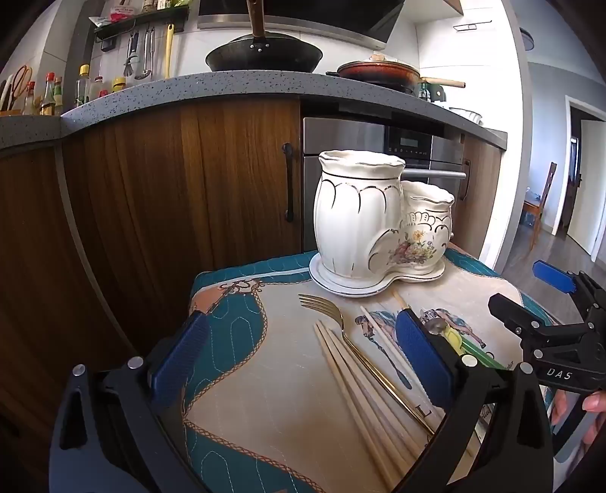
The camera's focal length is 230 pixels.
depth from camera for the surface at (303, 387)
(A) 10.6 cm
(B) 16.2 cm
B
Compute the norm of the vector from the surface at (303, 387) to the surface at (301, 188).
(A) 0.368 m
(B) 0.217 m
A
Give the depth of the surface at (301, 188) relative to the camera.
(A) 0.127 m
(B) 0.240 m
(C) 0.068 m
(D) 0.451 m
D
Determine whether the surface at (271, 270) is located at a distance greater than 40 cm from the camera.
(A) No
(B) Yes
A
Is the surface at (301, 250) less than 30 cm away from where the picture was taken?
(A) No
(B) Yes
A
